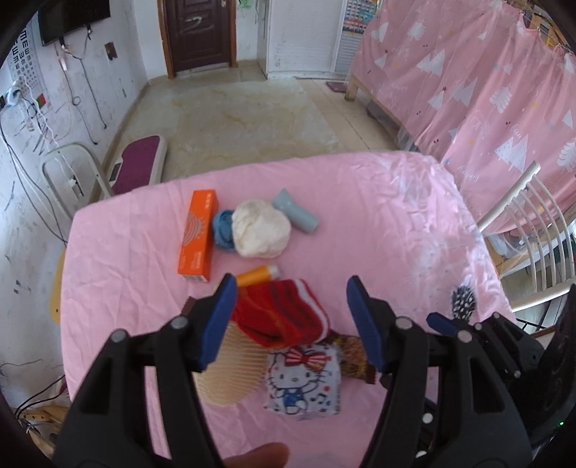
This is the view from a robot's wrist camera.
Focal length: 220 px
I want to know how far the long orange cardboard box at pixel <198, 236> is from the camera. Answer in centimeters.
=> 18.7
Is the cartoon packet at pixel <304, 382> nearer than 7.9 cm to the camera or not?
=> no
quick check: pixel <279, 68> or pixel <227, 381> closer to cam?
=> pixel <227, 381>
Does the wrapper at pixel <355, 355> lie farther from the camera than the grey-blue flared plastic tube at pixel <295, 212>?
=> no
